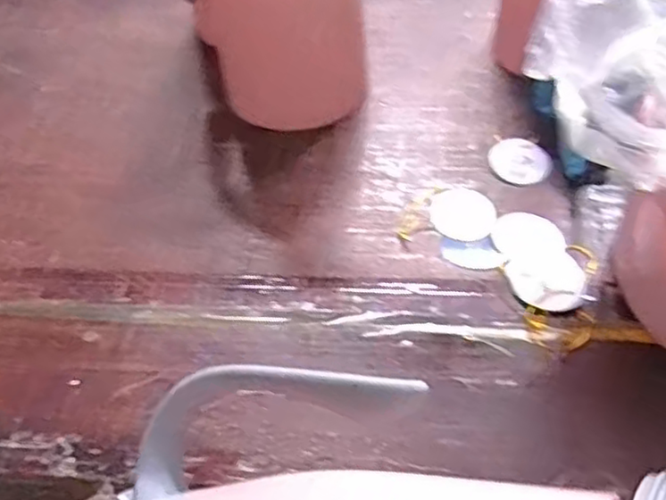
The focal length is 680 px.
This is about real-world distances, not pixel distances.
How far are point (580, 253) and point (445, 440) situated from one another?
0.635 feet

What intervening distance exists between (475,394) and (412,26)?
0.439 m

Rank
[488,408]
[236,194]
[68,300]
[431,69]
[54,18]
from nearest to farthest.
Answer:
[488,408]
[68,300]
[236,194]
[431,69]
[54,18]

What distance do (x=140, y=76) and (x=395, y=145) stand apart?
11.14 inches

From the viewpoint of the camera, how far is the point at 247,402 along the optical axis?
1.510 feet

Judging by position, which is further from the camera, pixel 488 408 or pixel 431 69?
pixel 431 69

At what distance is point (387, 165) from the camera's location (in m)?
0.598

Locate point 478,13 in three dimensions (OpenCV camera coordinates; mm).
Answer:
(164, -266, 765)

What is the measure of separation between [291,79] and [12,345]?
326mm

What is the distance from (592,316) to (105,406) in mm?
349

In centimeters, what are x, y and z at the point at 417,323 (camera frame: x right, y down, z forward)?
(6.2, 5.4, 49.2)

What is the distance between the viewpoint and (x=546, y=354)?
46.8 cm

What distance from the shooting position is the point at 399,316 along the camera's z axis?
49.8 cm

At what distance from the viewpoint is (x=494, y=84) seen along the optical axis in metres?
0.665

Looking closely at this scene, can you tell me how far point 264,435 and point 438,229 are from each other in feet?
0.712

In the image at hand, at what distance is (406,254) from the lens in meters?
0.537

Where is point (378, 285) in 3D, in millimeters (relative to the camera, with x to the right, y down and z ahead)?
(35, 27, 524)

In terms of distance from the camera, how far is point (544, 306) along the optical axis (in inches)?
19.25

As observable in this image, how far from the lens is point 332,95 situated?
0.644 m

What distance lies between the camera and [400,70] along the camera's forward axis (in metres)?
0.680

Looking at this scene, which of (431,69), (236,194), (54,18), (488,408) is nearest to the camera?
(488,408)

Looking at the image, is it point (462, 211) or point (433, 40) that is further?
point (433, 40)

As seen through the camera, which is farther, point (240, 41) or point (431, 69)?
point (431, 69)
